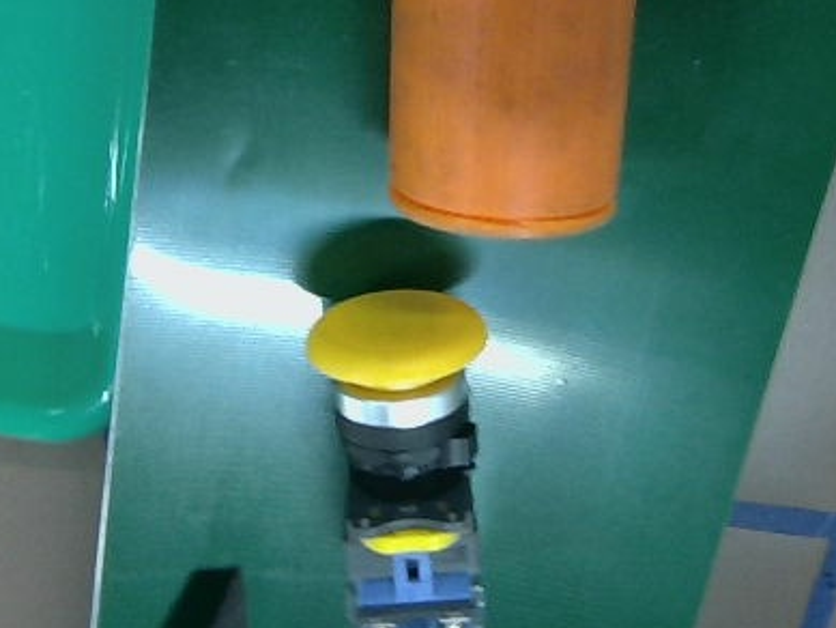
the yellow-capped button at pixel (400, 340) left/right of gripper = left
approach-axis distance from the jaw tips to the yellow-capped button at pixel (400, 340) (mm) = 52
